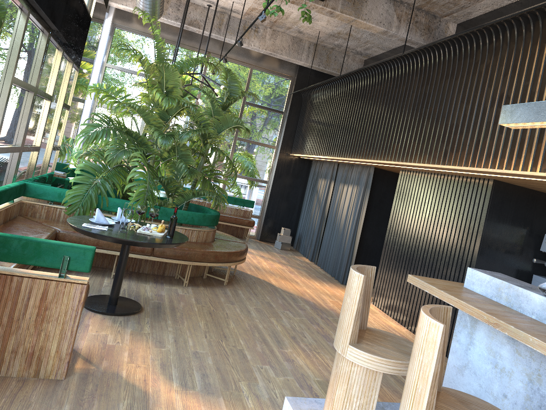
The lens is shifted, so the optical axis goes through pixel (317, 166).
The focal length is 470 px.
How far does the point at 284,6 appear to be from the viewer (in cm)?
830

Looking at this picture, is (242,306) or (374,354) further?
(242,306)

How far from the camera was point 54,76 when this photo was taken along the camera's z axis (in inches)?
218

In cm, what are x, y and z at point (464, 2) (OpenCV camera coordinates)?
(202, -228, 656)

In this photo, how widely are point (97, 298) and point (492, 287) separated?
3591mm

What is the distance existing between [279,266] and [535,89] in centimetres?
533

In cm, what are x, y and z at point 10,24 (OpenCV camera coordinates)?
(-280, -130, 432)

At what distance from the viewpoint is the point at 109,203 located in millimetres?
5696

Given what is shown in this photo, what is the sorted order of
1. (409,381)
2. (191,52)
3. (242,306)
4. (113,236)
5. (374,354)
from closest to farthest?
(409,381) → (374,354) → (113,236) → (242,306) → (191,52)

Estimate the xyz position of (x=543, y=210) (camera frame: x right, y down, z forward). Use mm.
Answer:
(2577, 497, 5409)

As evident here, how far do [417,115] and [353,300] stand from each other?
12.2 ft

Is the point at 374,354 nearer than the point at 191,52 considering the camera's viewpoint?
Yes

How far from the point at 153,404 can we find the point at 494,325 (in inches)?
83.8

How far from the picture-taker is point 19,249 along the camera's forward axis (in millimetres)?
2918

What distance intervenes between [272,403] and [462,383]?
135cm

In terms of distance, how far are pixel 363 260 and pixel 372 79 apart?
3.02m

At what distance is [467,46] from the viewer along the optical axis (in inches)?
207

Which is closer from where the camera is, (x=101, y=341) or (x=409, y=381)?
(x=409, y=381)

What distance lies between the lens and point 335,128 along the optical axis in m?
8.57

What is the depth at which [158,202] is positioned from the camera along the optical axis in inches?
244

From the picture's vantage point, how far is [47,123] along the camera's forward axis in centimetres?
554

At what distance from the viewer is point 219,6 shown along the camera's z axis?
9.11 metres

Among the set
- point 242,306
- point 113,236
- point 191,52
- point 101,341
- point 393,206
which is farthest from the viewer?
point 191,52
